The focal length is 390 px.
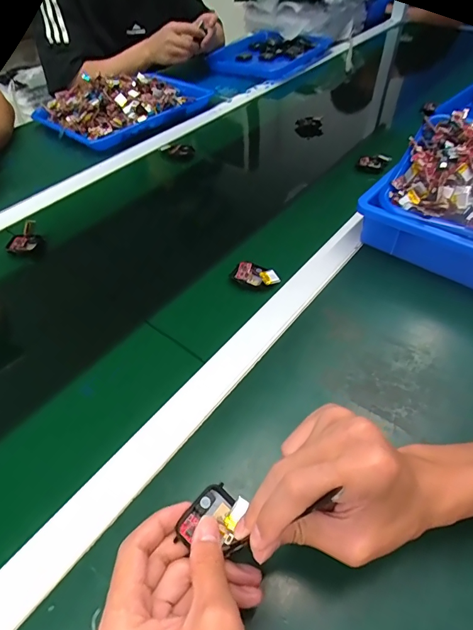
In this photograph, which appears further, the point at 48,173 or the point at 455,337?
the point at 48,173

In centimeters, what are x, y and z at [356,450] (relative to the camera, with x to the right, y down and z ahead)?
(6.8, 7.7, 22.2)

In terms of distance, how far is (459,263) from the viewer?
45.2 centimetres

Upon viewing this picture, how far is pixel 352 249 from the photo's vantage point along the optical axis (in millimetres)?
540

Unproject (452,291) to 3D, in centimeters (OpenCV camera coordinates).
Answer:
(26.6, -2.9, 47.9)

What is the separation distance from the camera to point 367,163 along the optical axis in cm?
67.6

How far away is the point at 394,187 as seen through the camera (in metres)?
0.49

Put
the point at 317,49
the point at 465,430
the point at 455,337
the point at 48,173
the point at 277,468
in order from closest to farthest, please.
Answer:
the point at 277,468 < the point at 465,430 < the point at 455,337 < the point at 48,173 < the point at 317,49

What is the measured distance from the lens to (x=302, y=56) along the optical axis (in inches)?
42.73

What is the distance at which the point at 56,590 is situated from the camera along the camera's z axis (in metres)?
0.28

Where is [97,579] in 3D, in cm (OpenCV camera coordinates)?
(-10.1, 19.2, 28.2)

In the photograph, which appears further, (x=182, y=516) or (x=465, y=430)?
(x=465, y=430)

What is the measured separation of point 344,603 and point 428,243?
0.38m

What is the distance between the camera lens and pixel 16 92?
1.86 m

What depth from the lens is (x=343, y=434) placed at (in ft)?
0.76

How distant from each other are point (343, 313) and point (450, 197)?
194 mm

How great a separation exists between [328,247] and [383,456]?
1.206 ft

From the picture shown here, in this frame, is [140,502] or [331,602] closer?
[331,602]

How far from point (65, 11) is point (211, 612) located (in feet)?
3.92

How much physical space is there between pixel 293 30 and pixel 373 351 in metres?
1.10

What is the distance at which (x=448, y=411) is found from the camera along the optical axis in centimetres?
36.8

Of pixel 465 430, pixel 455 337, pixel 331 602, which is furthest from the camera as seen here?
pixel 455 337

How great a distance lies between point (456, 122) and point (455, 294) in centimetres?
26.5
